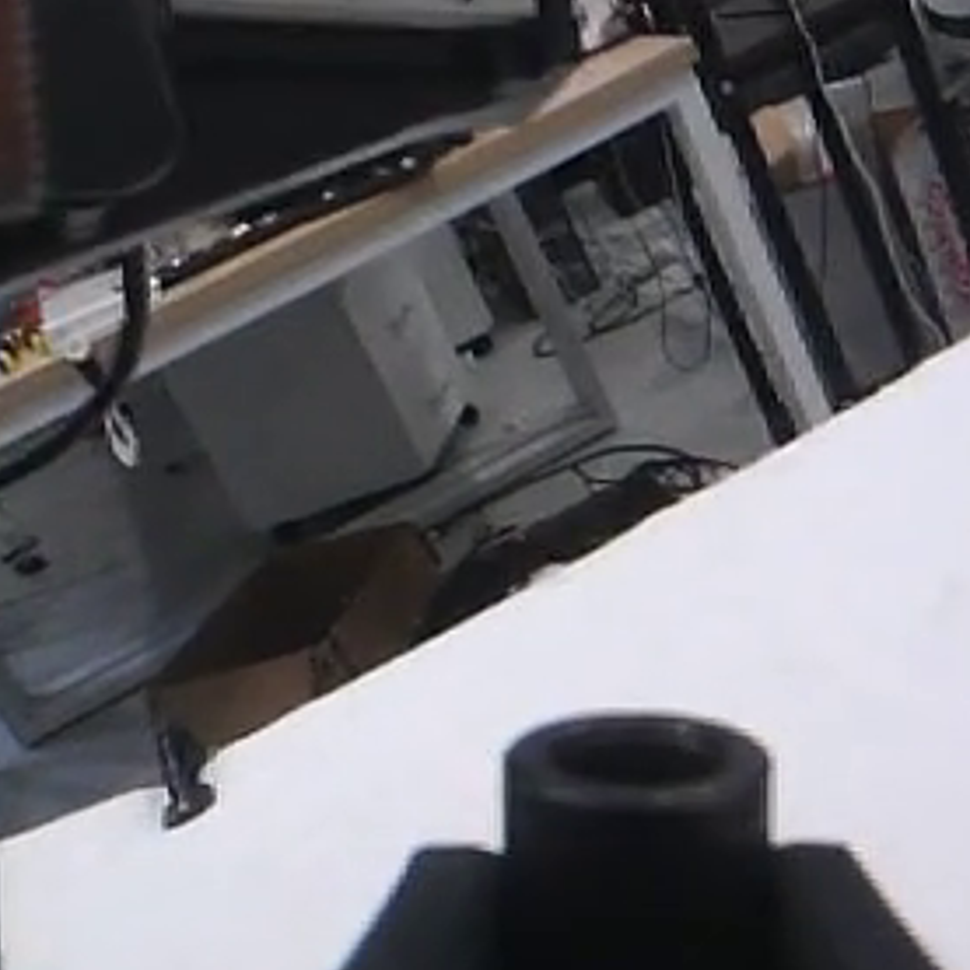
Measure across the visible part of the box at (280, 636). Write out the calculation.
Actual span ≈ 40.1 cm
Endpoints: (152, 706), (432, 554)
Apparent span = sqrt((432 - 152)^2 + (706 - 554)^2) = 319 px
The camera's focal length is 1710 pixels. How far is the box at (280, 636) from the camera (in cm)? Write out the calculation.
Depth = focal length * actual span / apparent span = 1710 * 40.1 / 319 = 215.0 cm
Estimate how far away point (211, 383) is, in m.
2.962
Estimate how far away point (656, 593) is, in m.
0.697
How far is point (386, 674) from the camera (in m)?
0.738
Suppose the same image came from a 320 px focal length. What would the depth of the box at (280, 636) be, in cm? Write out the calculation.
Depth = focal length * actual span / apparent span = 320 * 40.1 / 319 = 40.2 cm
